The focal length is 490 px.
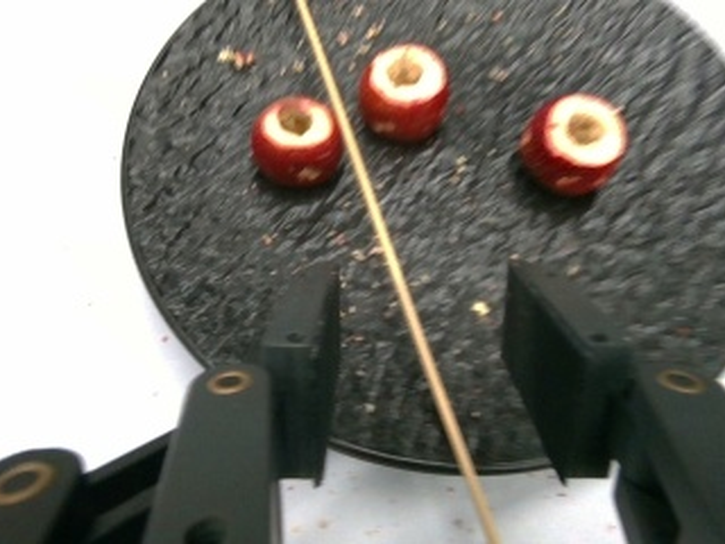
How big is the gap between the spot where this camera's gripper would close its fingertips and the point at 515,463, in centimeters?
4.7

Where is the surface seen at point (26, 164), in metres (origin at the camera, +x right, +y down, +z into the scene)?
(-0.123, -0.040, 0.180)

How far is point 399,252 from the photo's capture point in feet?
0.506

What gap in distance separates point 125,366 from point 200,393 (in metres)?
0.097

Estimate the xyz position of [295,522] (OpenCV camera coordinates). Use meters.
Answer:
(-0.018, 0.068, 0.133)

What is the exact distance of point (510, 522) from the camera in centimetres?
13.2

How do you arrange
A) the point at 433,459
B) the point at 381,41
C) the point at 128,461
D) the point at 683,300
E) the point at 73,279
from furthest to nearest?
the point at 381,41 > the point at 73,279 > the point at 683,300 > the point at 433,459 > the point at 128,461

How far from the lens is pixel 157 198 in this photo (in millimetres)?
150

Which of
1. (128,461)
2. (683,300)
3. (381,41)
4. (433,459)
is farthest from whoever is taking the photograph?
(381,41)

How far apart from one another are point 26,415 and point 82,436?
1.9 cm

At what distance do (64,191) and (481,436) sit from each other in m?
0.162

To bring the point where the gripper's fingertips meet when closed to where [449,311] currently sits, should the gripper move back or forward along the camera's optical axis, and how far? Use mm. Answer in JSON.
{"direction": "forward", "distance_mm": 33}

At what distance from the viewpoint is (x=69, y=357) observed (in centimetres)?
15.2

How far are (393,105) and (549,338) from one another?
10.5cm

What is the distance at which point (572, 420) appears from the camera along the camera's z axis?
0.075 m

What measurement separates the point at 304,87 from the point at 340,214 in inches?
2.14

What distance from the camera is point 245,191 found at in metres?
0.159

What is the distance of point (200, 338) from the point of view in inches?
5.14

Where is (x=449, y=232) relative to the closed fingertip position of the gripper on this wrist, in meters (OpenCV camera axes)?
(0.016, -0.019, 0.046)

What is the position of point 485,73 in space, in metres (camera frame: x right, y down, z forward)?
(0.047, -0.075, 0.185)

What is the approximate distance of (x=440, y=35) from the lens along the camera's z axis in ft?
0.624

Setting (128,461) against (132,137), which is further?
(132,137)

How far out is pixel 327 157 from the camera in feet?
0.503

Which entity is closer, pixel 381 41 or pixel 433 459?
pixel 433 459

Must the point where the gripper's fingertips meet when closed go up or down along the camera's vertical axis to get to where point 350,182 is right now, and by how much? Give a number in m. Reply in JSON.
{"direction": "up", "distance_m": 0.037}

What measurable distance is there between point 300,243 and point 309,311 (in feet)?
0.241

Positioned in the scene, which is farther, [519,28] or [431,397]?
[519,28]
